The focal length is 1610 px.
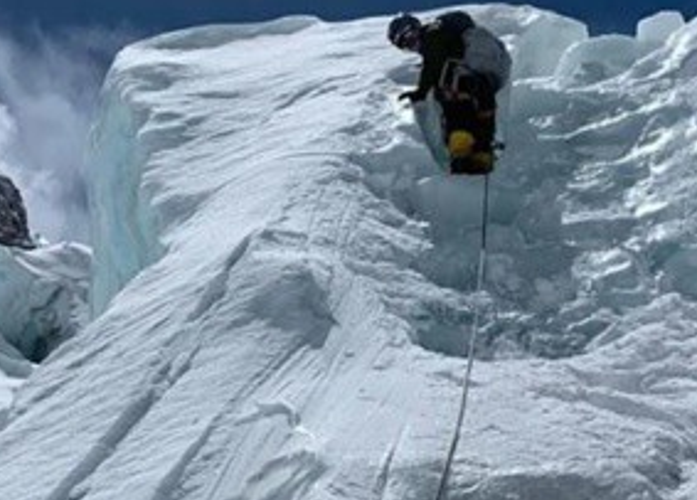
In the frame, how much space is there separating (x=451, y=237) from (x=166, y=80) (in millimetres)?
3437

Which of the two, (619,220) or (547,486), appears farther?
(619,220)

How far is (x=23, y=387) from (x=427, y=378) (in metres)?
1.82

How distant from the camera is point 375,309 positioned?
23.3 feet

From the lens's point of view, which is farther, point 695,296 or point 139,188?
point 139,188

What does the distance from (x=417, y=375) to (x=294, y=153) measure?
8.38ft

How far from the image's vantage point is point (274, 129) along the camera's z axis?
31.2 ft

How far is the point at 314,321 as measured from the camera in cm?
680

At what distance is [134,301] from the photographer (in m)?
7.46

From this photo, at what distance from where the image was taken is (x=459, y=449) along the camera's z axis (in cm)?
586

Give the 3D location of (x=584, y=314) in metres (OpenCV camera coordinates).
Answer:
(1.10, 0.30, 7.43)

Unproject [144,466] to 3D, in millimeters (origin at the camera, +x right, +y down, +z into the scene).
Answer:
(-734, 781, 5870)

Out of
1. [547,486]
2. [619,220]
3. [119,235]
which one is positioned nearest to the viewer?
[547,486]

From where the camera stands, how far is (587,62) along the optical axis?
1026 centimetres

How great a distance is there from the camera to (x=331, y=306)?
6.96 m

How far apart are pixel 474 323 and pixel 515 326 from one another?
0.84ft

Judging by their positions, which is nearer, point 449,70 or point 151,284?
point 151,284

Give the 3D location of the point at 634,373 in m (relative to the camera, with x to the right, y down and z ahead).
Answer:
(1.20, 0.52, 6.70)

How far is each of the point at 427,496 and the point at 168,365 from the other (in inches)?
58.3

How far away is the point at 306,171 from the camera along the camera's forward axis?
331 inches

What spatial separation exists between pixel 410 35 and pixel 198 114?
55.6 inches

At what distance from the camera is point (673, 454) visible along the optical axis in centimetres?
591

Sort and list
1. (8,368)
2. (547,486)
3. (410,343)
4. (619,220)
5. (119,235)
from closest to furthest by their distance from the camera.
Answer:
(547,486) < (410,343) < (619,220) < (119,235) < (8,368)
